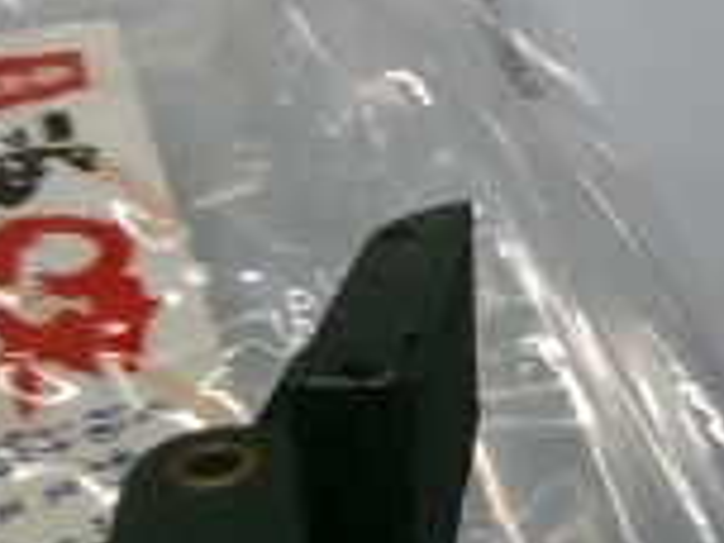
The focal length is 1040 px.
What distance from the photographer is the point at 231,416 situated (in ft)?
0.479

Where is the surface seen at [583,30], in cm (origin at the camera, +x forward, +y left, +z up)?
(21.3, -4.7, 5.1)

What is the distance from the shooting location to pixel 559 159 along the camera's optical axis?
0.191 metres

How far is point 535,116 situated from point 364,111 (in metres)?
0.033

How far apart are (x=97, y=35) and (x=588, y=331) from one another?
0.324ft

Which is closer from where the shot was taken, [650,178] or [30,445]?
[30,445]

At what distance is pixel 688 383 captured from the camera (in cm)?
16.2

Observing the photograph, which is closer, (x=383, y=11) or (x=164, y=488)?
(x=164, y=488)

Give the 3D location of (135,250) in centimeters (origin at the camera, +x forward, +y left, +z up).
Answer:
(16.0, 3.1, 0.3)

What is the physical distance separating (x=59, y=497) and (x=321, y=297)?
2.05 inches

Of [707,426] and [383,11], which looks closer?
[707,426]

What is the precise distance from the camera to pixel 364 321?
83 millimetres

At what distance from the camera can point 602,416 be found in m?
0.160

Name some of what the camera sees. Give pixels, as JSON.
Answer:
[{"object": "clear seaweed bag", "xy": [307, 121]}]

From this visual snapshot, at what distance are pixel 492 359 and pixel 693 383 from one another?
1.29 inches

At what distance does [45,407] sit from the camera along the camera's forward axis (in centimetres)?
14.6

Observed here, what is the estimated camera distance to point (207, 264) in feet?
0.594

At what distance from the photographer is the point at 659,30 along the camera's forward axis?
0.213 metres
